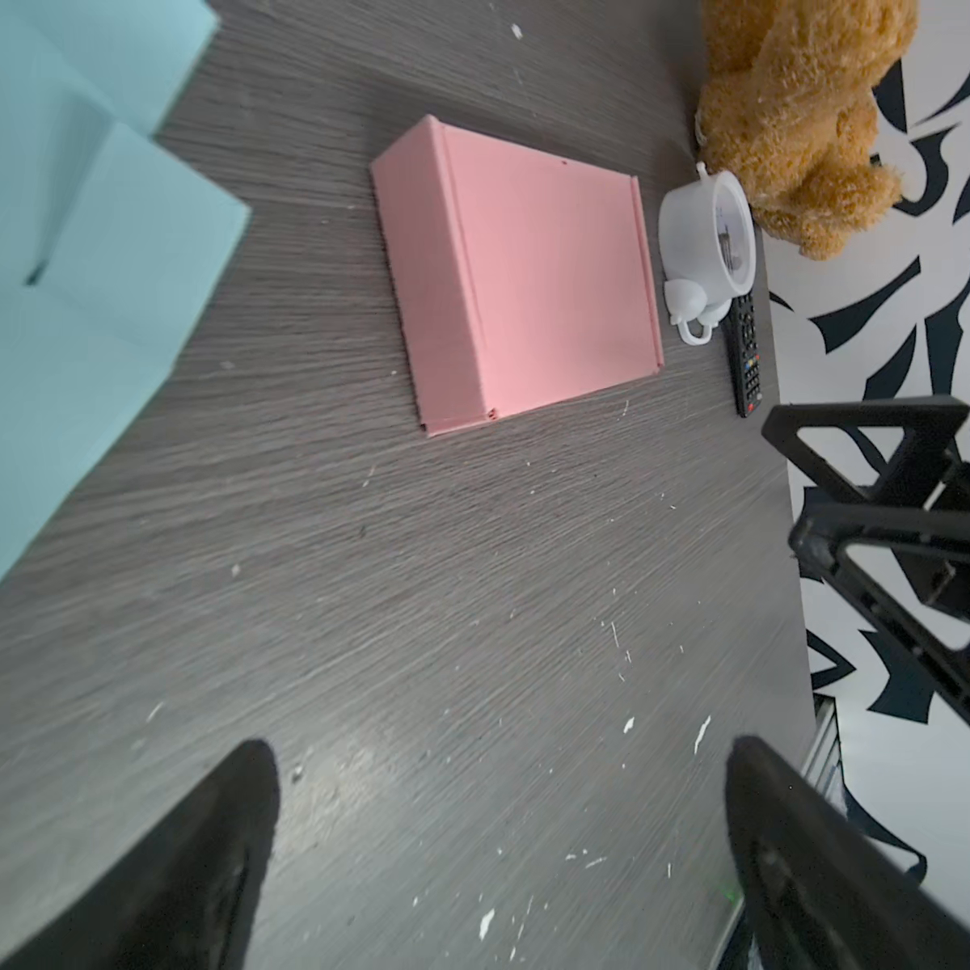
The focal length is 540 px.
[INFO] horizontal and vertical end effector correction for the white cup at (x=703, y=235): 6.1 inches right, 2.0 inches up
[INFO] distance camera to the white cup at (x=703, y=235): 15.5 inches
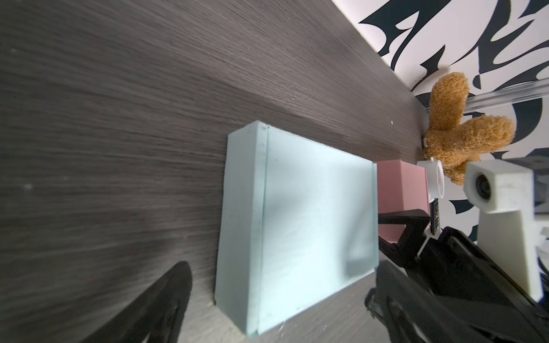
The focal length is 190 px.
[INFO] distance camera to the pink box at (x=400, y=184): 10.2 inches
